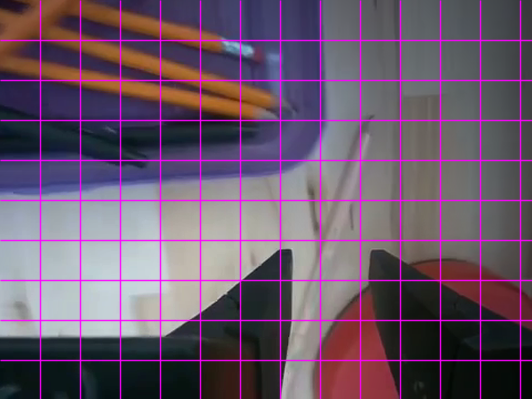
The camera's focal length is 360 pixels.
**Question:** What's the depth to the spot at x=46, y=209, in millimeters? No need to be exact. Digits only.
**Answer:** 183

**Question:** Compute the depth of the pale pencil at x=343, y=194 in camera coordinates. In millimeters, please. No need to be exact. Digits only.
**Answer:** 192

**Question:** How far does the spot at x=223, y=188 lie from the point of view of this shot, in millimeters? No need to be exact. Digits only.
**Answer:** 187

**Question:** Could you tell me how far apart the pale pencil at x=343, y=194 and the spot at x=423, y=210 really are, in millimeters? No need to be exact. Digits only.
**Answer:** 49

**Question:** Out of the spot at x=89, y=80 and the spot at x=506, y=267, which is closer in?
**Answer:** spot at x=89, y=80

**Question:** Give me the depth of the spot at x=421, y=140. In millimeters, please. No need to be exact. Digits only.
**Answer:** 190

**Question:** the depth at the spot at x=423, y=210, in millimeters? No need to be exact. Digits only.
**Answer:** 197

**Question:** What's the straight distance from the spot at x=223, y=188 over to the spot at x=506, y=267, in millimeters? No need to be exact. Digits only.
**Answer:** 176

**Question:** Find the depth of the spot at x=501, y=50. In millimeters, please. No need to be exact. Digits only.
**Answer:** 185

